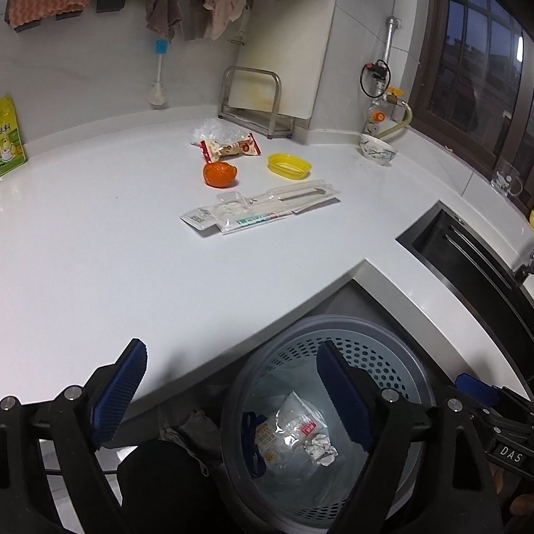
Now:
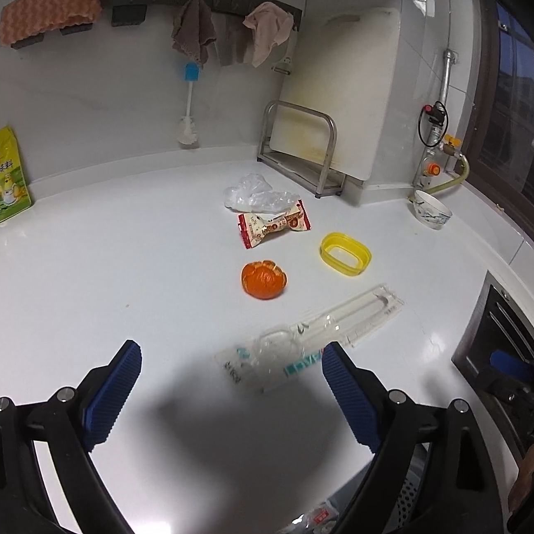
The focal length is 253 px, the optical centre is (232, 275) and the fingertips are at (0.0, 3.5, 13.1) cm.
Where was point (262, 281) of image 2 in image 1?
[217, 169]
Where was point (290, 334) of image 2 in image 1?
[242, 204]
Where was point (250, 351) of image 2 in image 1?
[210, 211]
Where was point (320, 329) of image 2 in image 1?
[266, 203]
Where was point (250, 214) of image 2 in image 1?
[210, 140]
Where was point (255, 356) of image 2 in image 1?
[215, 214]
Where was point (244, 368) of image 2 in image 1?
[206, 220]
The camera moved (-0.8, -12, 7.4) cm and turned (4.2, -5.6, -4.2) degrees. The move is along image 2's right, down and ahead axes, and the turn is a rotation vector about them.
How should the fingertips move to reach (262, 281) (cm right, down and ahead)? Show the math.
Match in image 1: (217, 169)
Lens distortion: too large to triangulate
Estimated depth ~ 24.6 cm
Right of the camera = (x - centre x) * depth / focal length = (262 - 232) * 24.6 / 253 = 2.9 cm
Down from the camera = (y - centre y) * depth / focal length = (281 - 275) * 24.6 / 253 = 0.6 cm
Offset = (right, down, depth) - fingertips = (2.9, 0.6, 24.6) - (0.0, 3.5, 13.1) = (2.9, -2.9, 11.5) cm
Between the fingers? no
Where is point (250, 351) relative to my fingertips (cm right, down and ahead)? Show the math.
Match in image 1: (210, 211)
Lens distortion: small
Without the rotation = (210, 211) rotated by (-4.2, 5.6, 4.2) degrees = (239, 230)
Shift in y = 230 - 351 = -121 px
Pixels from centre = 230 - 275 = -45 px
Depth = (focal length * move down - pixels from centre * move ahead) / shift = (253 * (-12) - (-45) * 7.4) / (-121) = (-3036 - (-333)) / (-121) = -2703 / (-121) = 22.3 cm
Right of the camera ~ 1.6 cm
Down from the camera ~ 6.9 cm
Offset = (right, down, depth) - fingertips = (1.6, 6.9, 22.3) - (0.0, 3.5, 13.1) = (1.6, 3.4, 9.2) cm
Between the fingers? no
